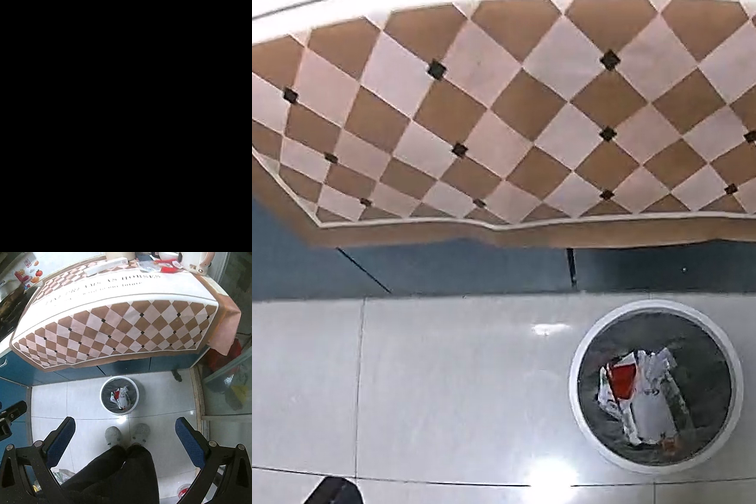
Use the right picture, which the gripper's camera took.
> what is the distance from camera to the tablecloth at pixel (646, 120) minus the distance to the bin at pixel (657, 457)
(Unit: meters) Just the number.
-0.315
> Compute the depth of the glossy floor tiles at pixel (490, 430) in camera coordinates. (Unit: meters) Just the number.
0.961
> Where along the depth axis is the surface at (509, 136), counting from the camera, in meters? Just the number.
0.414
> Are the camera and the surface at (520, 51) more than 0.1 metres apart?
yes
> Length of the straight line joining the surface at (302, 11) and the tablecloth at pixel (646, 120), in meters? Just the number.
0.267
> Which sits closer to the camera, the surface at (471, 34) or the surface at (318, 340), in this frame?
surface at (471, 34)
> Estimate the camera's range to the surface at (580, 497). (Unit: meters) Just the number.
0.887
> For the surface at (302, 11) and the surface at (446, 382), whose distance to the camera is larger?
surface at (446, 382)
